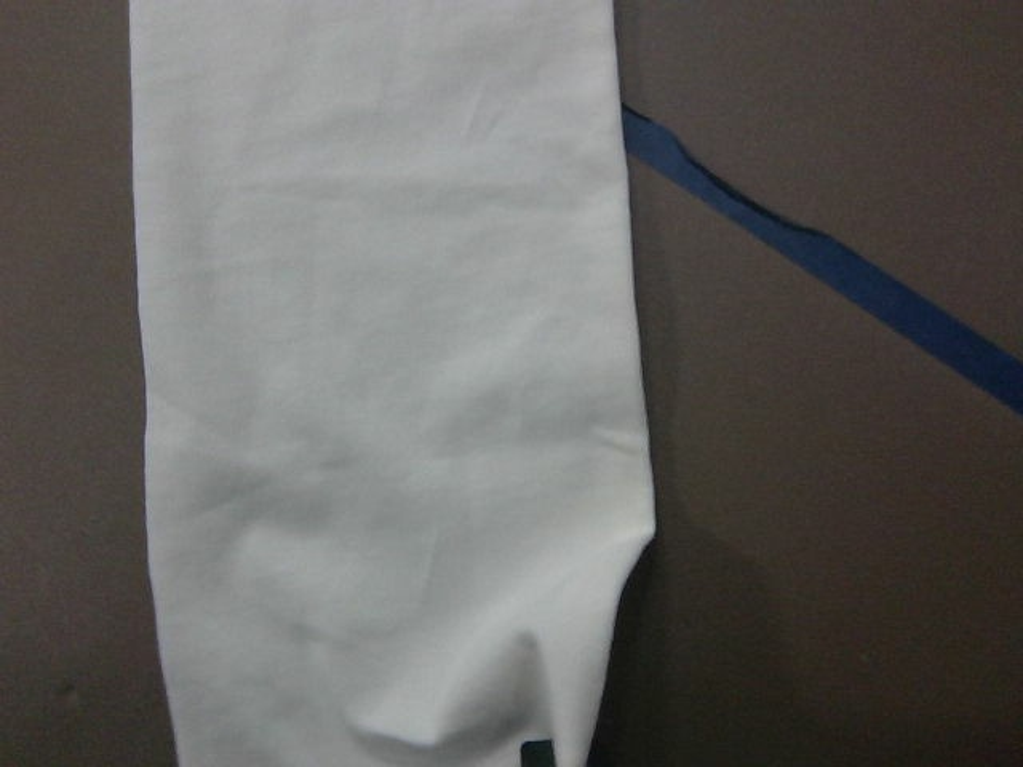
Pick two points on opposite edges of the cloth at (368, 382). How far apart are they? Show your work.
Actual span ≈ 13.0 cm
Edge pixels: (147, 391), (637, 372)
Span in pixels = √((637 - 147)² + (391 - 372)²) = 490 px
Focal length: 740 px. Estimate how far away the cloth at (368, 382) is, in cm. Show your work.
Depth = focal length × actual span / span in pixels = 740 × 13.0 / 490 = 19.6 cm
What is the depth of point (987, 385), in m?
0.170
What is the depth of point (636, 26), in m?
0.196
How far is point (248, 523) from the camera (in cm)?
19.0
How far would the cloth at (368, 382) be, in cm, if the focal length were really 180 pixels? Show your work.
Depth = focal length × actual span / span in pixels = 180 × 13.0 / 490 = 4.8 cm
